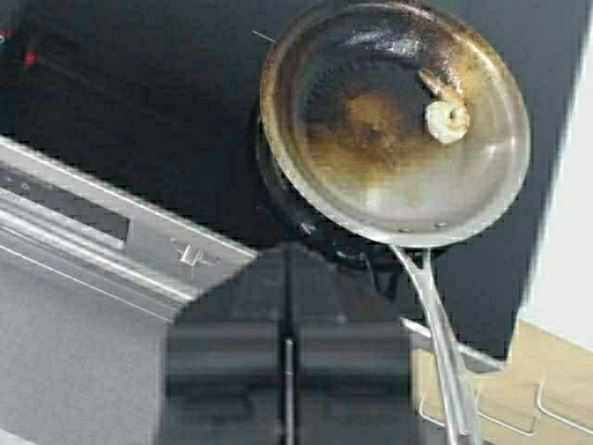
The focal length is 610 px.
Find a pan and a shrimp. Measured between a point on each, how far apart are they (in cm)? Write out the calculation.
Pan: at (395, 120), depth: about 48.9 cm
Shrimp: at (447, 119), depth: about 48.8 cm
Gap across the image: about 4.2 cm
Depth gap = 48.9 - 48.8 = 0.1 cm
Total distance = sqrt(gap across the image^2 + depth gap^2) = sqrt(4.2^2 + 0.1^2) = 4.2 cm
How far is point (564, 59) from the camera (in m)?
0.53
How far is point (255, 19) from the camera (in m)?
0.48
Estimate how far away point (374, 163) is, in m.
0.47
